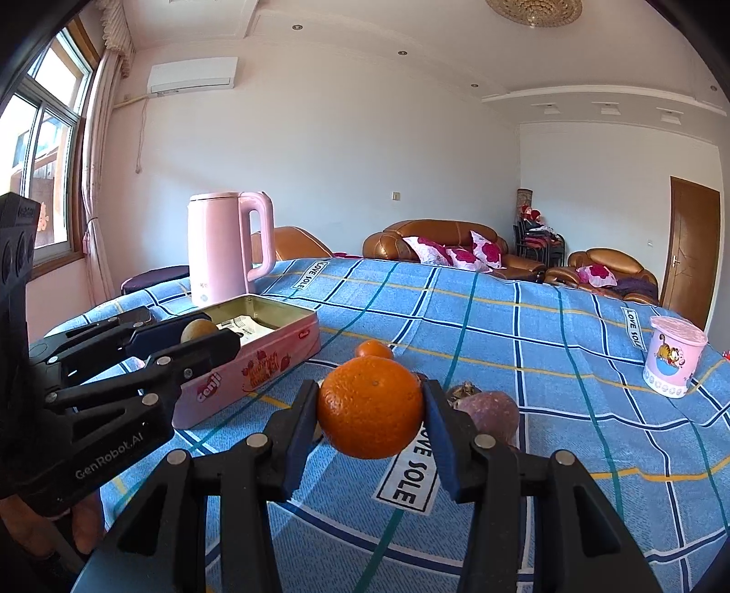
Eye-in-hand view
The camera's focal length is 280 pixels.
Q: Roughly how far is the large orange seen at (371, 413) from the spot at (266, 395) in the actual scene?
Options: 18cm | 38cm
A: 18cm
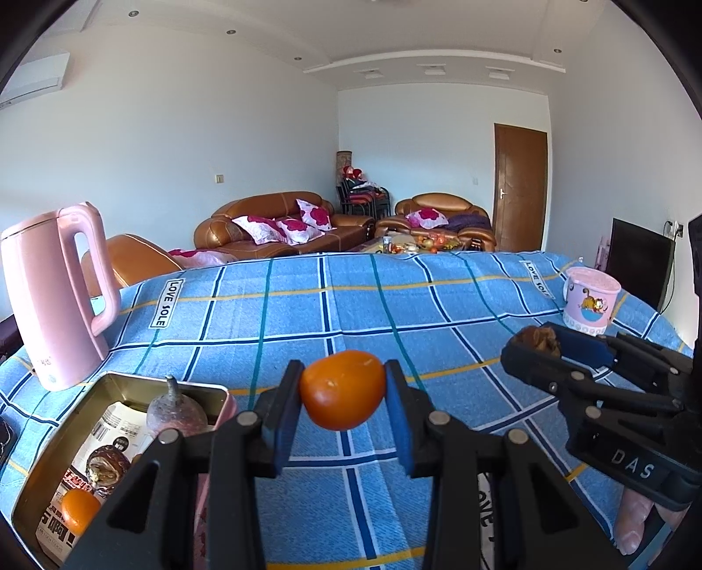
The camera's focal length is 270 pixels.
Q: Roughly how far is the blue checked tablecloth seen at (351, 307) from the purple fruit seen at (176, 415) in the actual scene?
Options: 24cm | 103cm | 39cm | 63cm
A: 24cm
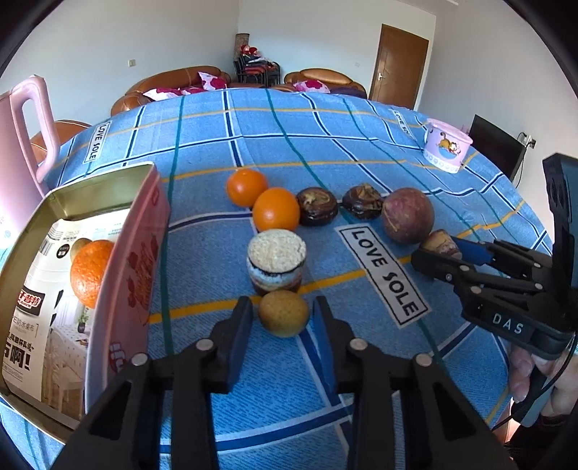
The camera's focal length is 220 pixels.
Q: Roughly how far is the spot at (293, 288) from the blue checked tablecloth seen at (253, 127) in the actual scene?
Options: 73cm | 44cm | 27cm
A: 27cm
